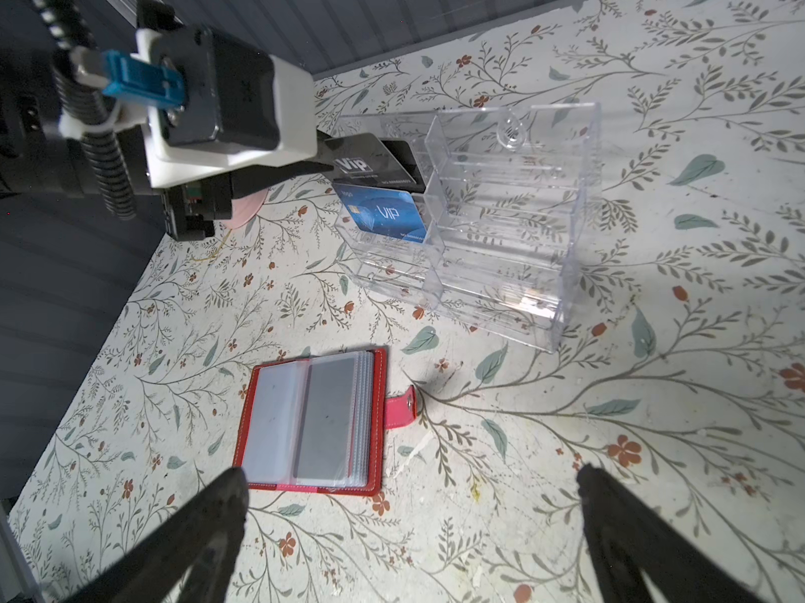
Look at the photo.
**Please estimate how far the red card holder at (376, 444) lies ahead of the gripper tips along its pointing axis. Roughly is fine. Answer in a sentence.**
Along where the gripper points, the separation between its tips and the red card holder is 5 inches.

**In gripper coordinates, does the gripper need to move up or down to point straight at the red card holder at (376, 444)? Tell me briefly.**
You'd move down.

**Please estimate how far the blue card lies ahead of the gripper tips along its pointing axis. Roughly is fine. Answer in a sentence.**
Along where the gripper points, the separation between its tips and the blue card is 8 inches.

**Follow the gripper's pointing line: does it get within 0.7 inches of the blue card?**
No.

